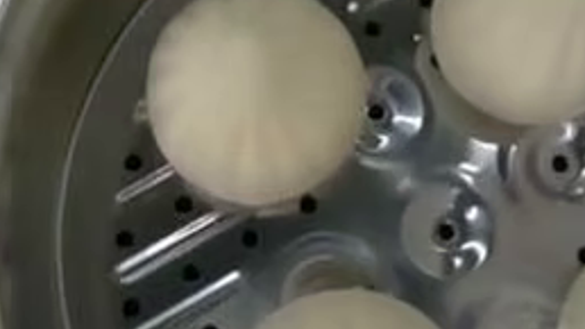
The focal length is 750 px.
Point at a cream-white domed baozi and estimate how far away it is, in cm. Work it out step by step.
Pixel: (259, 73)
Edges: (177, 15), (332, 170)
Size in the image = sqrt((332 - 177)^2 + (170 - 15)^2) = 219 px
Actual size ≈ 7.1 cm
Depth = focal length * actual size / size in the image = 750 * 7.1 / 219 = 24.3 cm
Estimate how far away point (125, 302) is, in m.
0.27
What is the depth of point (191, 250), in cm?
27.1
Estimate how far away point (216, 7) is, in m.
0.24
